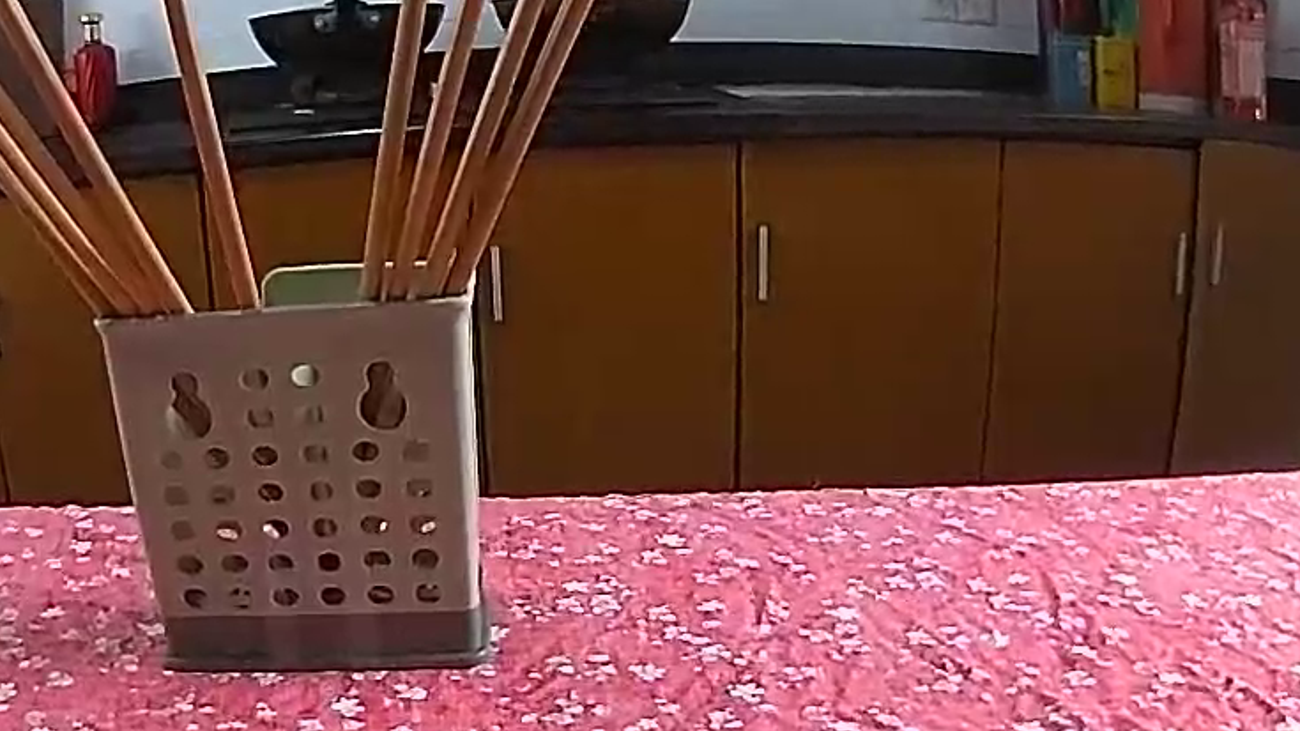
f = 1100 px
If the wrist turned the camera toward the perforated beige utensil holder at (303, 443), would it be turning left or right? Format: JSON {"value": "left"}
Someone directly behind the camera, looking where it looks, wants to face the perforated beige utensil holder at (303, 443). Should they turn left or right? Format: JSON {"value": "left"}
